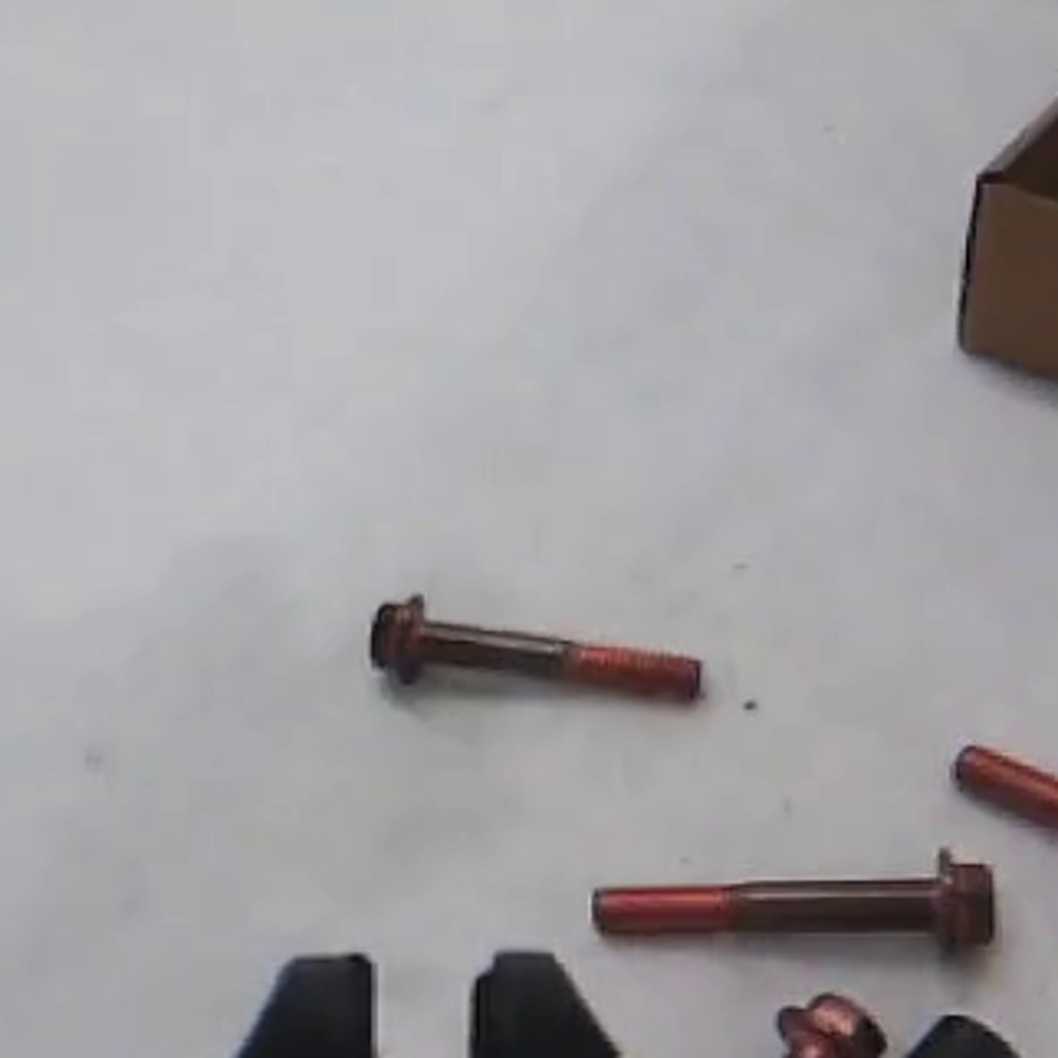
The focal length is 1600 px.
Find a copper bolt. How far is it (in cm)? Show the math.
Position in the image: (947, 905)
Edge pixels: (593, 903), (993, 903)
Size in pixels = 993 - 593 = 400 px
True size ≈ 7.2 cm
Distance = focal length × true size / size in pixels = 1600 × 7.2 / 400 = 28.8 cm
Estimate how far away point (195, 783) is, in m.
0.350
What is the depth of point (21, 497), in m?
0.418
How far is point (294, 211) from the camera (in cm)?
48.7
